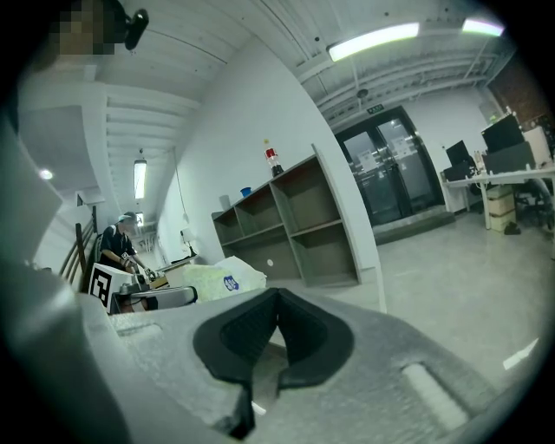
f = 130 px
The range from the camera to point (259, 222) is 34.2 inches.
Depth comparison of the pack seen at (217, 280) and point (196, 227): the farther is point (196, 227).
The z-distance from the camera to point (352, 148) is 103.3 inches.
Along the camera's viewing axis, point (316, 247) is 26.5 inches out.
The depth of point (281, 277) is 33.4 inches.
The range from the camera to point (238, 167) is 35.4 inches.
Along the camera's viewing axis, point (226, 150) is 37.1 inches out.
Measured in 3D, the distance from point (316, 247) to the pack seen at (217, 280) is 22.4 inches.
